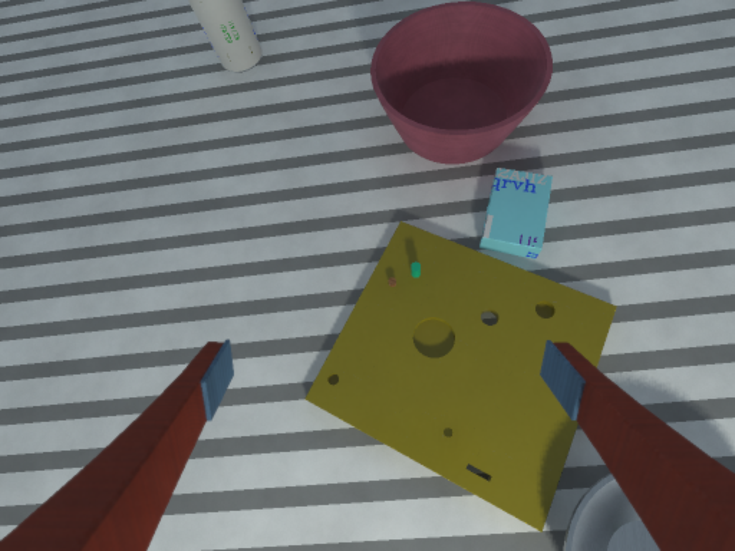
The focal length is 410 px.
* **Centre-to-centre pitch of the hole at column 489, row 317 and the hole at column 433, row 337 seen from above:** 51 millimetres
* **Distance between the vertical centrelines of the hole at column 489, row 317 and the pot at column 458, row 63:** 225 millimetres
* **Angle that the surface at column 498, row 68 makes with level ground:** 71 degrees
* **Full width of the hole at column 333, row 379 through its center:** 10 millimetres
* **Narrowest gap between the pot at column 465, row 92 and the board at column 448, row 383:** 73 millimetres
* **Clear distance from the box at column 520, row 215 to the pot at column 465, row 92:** 20 millimetres
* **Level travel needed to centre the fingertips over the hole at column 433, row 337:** 59 millimetres
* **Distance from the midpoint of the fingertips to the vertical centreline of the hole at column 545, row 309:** 141 millimetres
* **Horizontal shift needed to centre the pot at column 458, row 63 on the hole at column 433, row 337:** 243 millimetres
